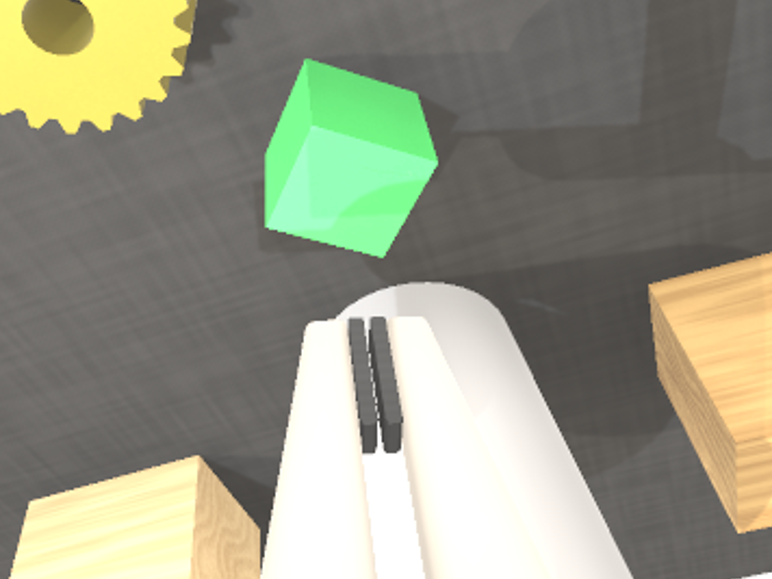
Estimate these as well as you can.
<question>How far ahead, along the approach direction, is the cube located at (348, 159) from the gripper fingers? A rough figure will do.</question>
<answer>0.03m.</answer>
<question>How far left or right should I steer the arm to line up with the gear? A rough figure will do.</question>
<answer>0.05m to the left.</answer>
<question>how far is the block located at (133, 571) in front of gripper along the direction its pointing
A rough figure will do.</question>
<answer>0.03m.</answer>
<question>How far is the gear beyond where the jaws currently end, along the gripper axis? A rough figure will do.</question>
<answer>0.05m.</answer>
